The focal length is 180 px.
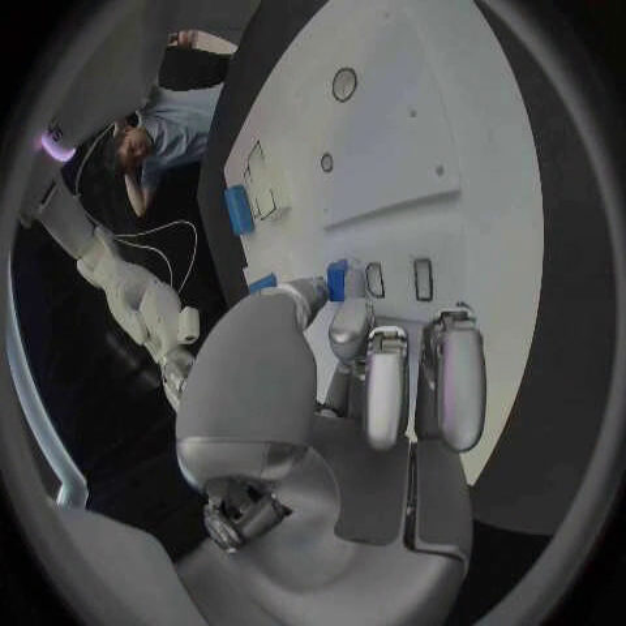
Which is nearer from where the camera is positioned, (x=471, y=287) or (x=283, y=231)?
(x=471, y=287)

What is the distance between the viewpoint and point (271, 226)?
21.3cm

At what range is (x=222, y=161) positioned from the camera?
0.267 m

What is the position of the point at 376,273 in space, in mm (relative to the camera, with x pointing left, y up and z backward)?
(-46, 25, -128)

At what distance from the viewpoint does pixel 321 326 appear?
0.684 feet

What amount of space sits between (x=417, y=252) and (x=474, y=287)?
0.041 metres

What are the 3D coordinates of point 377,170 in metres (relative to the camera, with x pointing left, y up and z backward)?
(-0.040, 0.075, -0.097)

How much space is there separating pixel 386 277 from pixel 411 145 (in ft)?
0.242

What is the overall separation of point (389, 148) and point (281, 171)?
11.6 centimetres

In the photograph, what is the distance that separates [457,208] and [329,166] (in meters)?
0.095

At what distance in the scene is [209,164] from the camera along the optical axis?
31.9 centimetres

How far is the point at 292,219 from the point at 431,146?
14.3 centimetres

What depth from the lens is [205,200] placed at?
0.412 metres

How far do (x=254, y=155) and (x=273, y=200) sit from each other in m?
0.053

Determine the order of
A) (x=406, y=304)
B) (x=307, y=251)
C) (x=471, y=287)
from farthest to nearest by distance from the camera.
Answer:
1. (x=307, y=251)
2. (x=406, y=304)
3. (x=471, y=287)

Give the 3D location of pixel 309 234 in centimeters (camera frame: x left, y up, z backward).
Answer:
(0.6, 6.4, -17.0)

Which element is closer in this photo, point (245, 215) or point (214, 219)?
point (245, 215)

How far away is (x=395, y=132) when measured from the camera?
0.259ft

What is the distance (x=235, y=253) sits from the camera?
1.163 feet

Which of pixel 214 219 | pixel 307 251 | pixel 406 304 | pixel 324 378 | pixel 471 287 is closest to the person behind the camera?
pixel 471 287

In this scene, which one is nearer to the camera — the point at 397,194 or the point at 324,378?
the point at 397,194

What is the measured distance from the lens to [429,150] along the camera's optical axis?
0.232 feet

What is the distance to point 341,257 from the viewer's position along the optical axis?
0.150 m
